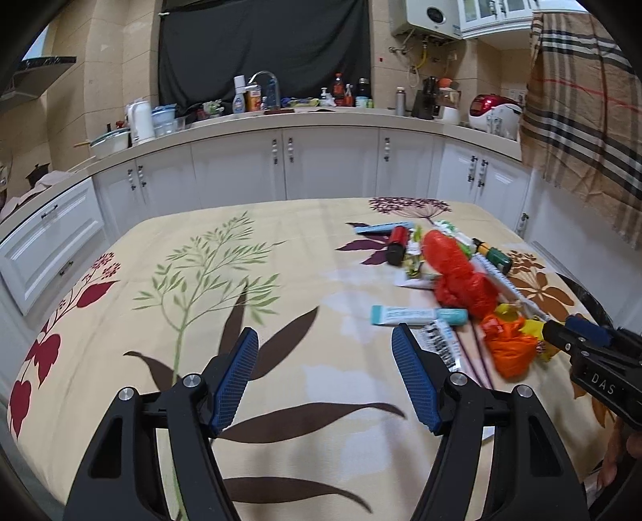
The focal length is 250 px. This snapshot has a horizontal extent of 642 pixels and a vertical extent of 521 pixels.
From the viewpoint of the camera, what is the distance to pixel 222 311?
221mm

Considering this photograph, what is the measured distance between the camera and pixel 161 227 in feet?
1.296

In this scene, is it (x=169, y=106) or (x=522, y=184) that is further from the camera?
(x=169, y=106)

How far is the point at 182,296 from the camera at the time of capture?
0.236m

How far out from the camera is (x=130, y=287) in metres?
0.246

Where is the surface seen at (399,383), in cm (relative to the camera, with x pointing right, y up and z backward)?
(5.5, -8.5, -16.2)

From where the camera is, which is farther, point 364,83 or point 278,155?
point 364,83

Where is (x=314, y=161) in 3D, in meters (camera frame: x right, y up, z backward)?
(-0.046, 0.487, -1.042)

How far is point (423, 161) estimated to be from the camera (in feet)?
3.538

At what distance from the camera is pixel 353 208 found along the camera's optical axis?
42.3 centimetres

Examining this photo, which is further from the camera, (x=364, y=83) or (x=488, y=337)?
(x=364, y=83)

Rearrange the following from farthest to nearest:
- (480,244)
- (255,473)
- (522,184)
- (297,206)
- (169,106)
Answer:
(169,106) → (522,184) → (297,206) → (480,244) → (255,473)

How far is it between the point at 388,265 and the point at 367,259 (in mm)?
26

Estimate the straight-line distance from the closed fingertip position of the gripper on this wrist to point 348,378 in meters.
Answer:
0.061

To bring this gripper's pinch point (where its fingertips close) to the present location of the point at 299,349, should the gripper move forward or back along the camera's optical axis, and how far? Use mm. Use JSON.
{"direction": "forward", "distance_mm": 59}

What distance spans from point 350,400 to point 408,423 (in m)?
0.044

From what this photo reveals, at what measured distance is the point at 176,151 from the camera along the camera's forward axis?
0.908m

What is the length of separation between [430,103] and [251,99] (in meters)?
1.124

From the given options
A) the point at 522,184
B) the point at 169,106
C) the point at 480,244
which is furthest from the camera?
the point at 169,106

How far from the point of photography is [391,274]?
0.266 m

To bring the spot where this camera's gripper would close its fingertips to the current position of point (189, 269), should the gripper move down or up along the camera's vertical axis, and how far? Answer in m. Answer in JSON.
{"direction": "up", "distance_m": 0.035}

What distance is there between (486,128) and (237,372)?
1.256 metres

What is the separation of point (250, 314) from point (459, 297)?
196mm

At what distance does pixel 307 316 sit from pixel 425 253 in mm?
127

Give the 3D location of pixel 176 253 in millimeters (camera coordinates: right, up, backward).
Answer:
(-216, 23, -314)

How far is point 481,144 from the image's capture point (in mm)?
730

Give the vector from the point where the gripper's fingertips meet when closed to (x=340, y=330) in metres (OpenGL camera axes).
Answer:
(0.014, -0.018, -0.074)
